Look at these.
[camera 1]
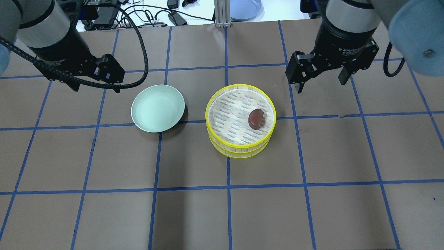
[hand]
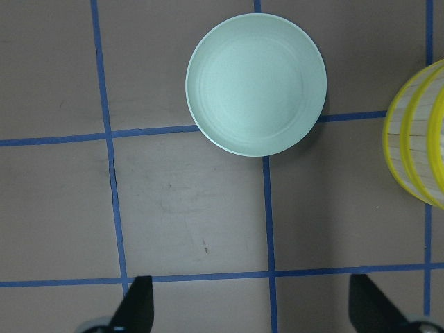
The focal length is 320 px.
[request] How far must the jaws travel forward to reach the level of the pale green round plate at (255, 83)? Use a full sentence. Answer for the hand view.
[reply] Depth-wise, along the approach, the pale green round plate at (255, 83) lies in front of the fingers by 334 millimetres.
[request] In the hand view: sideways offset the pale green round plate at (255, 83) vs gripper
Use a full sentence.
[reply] Seen from the wrist camera, the pale green round plate at (255, 83) is offset from the fingertips by 32 millimetres to the right.
